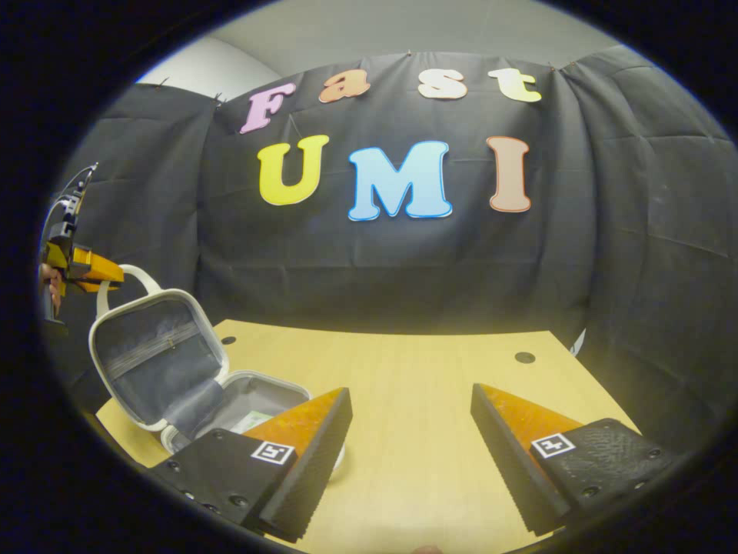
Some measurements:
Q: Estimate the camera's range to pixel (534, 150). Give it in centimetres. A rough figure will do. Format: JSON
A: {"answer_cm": 60}
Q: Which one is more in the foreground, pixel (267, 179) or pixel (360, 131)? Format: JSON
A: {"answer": "pixel (360, 131)"}
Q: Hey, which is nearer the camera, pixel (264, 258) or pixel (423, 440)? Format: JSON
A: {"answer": "pixel (423, 440)"}
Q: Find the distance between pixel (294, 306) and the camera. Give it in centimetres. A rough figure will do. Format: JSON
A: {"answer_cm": 93}
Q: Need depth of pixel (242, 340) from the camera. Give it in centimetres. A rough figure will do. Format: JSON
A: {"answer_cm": 67}
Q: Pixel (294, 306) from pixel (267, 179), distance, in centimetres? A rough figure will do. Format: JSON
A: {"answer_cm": 59}
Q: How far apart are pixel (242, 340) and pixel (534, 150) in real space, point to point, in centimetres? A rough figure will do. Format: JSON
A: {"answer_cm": 120}
